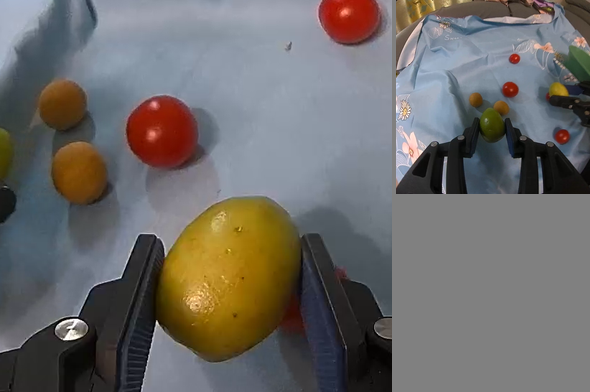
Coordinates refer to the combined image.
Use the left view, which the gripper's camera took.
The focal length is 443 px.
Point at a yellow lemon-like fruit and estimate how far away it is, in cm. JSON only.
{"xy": [229, 279], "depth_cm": 9.7}
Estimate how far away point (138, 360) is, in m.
0.081
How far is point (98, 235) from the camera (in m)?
0.182
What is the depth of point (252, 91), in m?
0.211
